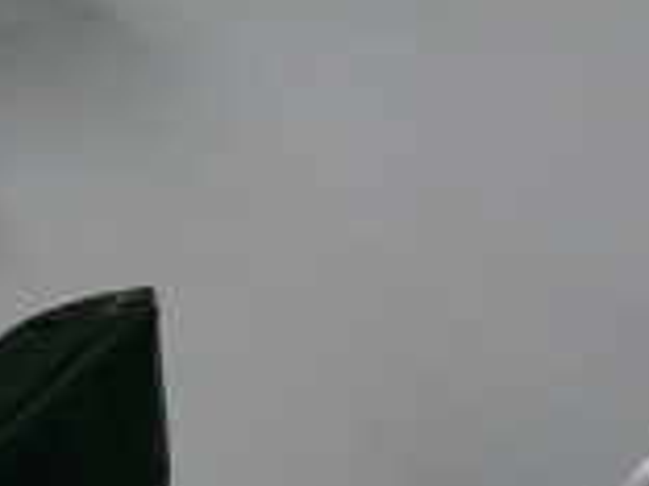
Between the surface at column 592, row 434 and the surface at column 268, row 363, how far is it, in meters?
0.088
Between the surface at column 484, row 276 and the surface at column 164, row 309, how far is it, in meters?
0.093
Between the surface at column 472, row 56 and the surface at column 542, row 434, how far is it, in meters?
0.147
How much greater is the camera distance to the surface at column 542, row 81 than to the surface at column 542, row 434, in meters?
0.081
